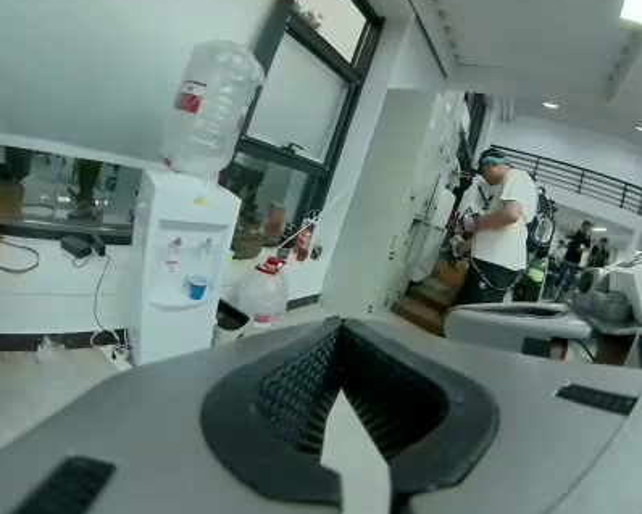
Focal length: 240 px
Report the depth value at the surface at column 297, row 126. 160 centimeters
Report the depth value at the surface at column 302, row 276. 190 centimeters
Pick the farther one: the surface at column 207, row 255 or the surface at column 428, row 49. the surface at column 428, row 49
